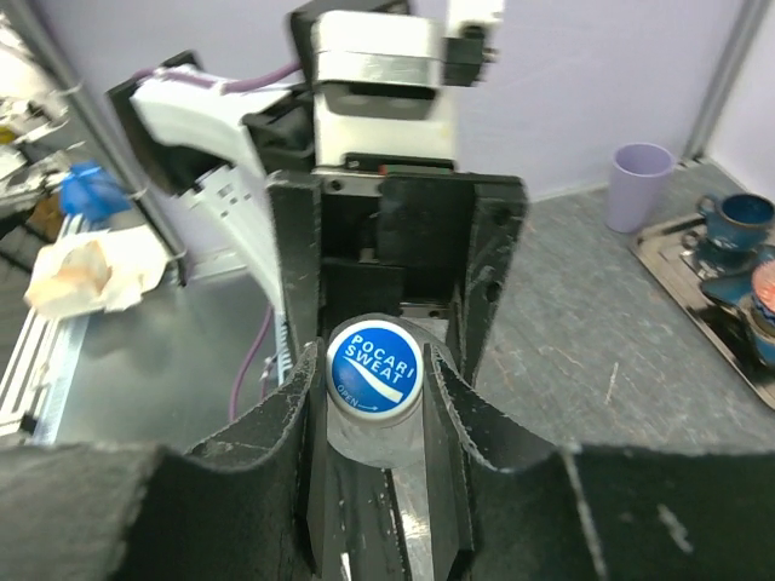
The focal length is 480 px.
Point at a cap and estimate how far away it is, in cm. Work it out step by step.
Location: (372, 357)
Edges: (375, 320), (375, 423)
Span in the image = 423 - 320 = 103 px
Actual span ~ 2.9 cm
Depth = focal length * actual span / span in the image = 480 * 2.9 / 103 = 13.5 cm
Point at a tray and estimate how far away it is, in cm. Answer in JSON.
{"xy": [660, 247], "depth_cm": 76.1}
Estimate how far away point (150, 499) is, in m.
0.032
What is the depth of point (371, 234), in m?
0.227
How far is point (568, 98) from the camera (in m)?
0.806
